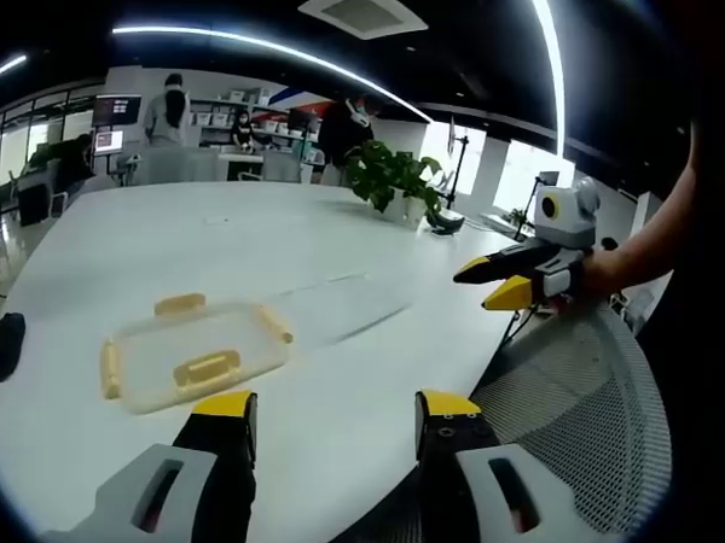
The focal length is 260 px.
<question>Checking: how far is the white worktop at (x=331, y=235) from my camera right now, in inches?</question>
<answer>24.3 in</answer>
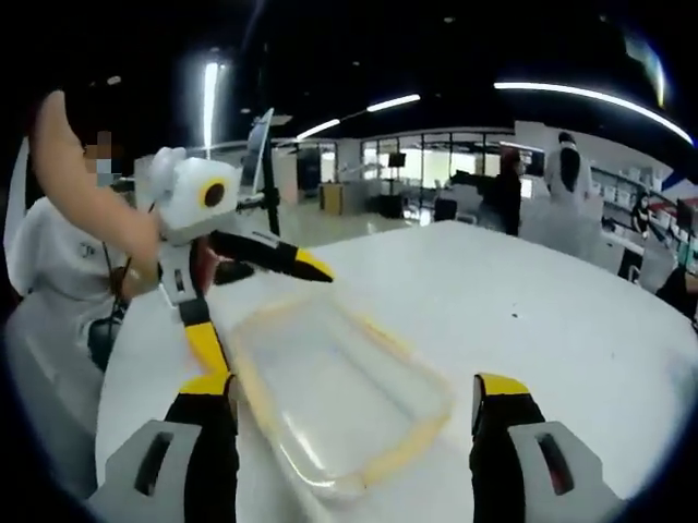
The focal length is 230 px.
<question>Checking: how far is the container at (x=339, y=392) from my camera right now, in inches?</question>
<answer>8.0 in</answer>
